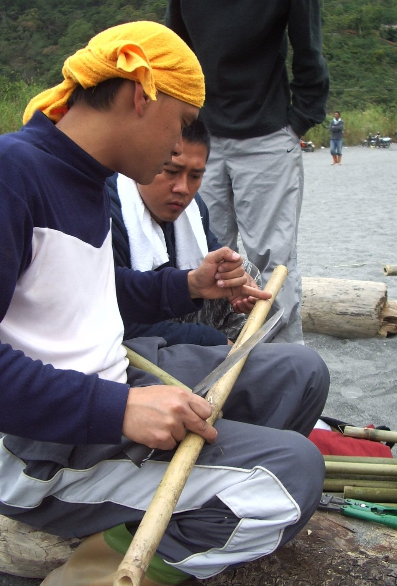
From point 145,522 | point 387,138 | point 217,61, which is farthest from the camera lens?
point 387,138

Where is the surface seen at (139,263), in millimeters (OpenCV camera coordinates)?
(-238, -117, 2521)

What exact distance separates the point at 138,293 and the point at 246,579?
102 centimetres

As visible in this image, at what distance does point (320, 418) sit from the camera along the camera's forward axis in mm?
2725

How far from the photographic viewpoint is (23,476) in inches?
64.1

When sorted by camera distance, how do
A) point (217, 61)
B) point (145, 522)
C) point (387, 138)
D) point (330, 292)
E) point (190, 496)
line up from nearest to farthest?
point (145, 522)
point (190, 496)
point (217, 61)
point (330, 292)
point (387, 138)

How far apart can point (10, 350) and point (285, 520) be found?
0.80m

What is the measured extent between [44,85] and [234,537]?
26.4 meters

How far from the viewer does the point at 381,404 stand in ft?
10.9

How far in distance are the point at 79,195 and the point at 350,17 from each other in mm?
69207

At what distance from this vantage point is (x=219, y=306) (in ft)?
9.69

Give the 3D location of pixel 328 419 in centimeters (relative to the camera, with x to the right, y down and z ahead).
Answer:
(57, 55, 274)

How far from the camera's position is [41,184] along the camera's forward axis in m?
1.55

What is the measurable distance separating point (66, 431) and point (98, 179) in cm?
69

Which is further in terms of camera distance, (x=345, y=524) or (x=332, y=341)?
(x=332, y=341)

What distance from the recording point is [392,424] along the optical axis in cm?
312

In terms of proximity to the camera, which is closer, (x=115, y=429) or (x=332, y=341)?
(x=115, y=429)

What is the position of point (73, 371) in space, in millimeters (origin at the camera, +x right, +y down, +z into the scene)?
(-304, 192, 1521)

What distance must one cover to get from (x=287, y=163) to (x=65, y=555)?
2472 millimetres

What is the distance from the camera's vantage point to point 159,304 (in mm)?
2320

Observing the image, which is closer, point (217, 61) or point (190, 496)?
point (190, 496)

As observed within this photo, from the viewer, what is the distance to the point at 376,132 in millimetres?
29203

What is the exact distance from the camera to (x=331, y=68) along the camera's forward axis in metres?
54.4
